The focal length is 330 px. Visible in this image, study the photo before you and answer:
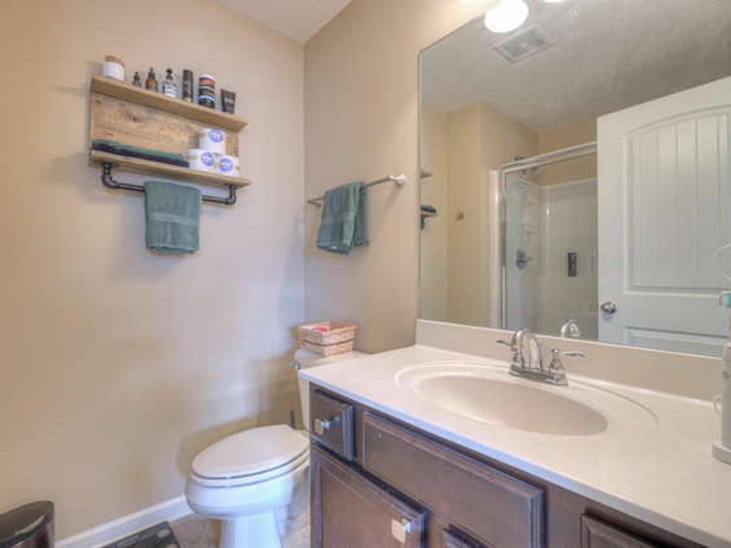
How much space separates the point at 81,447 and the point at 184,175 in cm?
120

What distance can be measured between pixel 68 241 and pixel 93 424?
2.44 feet

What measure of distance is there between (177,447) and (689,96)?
2162mm

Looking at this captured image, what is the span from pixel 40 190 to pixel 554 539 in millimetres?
1807

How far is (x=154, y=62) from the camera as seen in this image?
4.71ft

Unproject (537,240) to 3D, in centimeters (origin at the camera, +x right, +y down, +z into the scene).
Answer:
(54, -10, 106)

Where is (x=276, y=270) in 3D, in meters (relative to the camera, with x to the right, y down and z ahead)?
(-0.50, -0.02, 1.82)

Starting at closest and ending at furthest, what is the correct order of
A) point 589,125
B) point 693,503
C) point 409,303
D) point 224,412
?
point 693,503 → point 589,125 → point 409,303 → point 224,412

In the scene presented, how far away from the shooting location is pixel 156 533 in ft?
4.51

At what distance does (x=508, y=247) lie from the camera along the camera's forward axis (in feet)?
3.73

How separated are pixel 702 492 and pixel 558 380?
1.40 feet

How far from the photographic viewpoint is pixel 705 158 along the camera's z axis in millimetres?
786

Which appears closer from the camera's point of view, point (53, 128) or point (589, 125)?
point (589, 125)

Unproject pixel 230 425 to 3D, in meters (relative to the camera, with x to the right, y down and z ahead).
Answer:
(-0.69, 0.77, 1.66)

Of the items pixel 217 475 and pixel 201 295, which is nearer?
pixel 217 475

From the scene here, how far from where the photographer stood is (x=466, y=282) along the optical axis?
4.07 ft

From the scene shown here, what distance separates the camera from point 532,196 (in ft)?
3.50

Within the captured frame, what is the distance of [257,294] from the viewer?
1.75 metres

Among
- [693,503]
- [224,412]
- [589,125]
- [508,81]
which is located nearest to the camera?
[693,503]

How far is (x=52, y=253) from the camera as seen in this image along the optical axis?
3.99 feet

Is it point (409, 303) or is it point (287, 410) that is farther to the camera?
point (287, 410)

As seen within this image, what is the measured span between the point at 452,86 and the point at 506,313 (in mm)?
864

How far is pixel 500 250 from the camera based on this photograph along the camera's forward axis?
116cm
